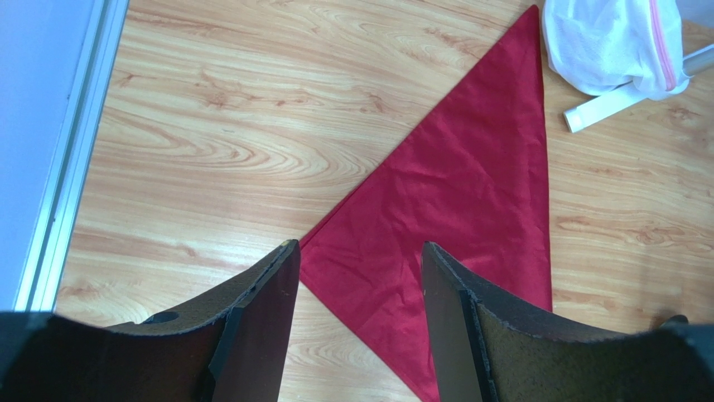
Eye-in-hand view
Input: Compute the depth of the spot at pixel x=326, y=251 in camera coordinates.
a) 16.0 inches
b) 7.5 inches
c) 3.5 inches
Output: a
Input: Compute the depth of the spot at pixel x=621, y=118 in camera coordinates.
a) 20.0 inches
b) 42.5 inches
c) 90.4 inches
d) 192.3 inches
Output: a
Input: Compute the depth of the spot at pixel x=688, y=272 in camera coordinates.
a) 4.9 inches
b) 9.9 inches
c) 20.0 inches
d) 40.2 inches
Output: c
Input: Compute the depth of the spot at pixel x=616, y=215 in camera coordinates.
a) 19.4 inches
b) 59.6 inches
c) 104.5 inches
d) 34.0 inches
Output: a
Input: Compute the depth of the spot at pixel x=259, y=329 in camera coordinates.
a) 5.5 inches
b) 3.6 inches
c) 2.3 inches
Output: b
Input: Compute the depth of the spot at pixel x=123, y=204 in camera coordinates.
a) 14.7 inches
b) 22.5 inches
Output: a
